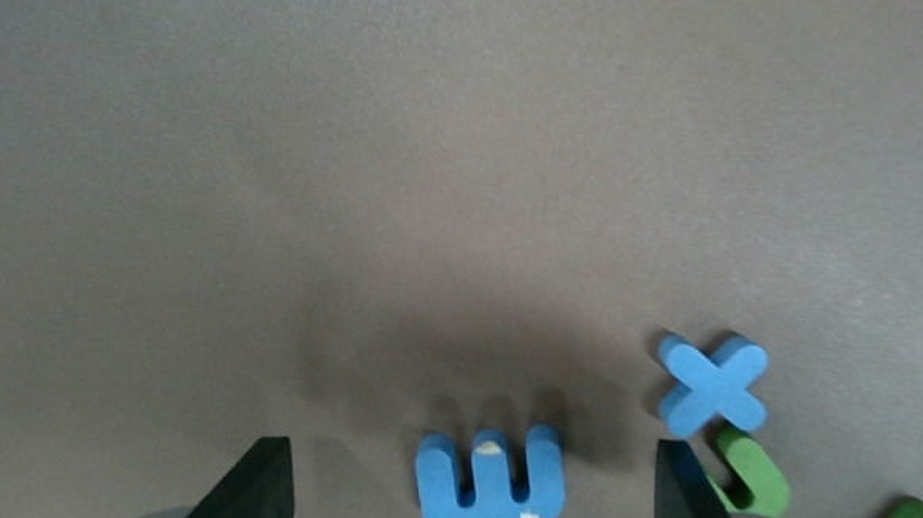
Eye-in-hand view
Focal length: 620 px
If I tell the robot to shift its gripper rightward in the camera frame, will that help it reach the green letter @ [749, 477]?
yes

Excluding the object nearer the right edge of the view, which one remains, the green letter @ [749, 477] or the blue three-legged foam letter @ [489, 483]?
the blue three-legged foam letter

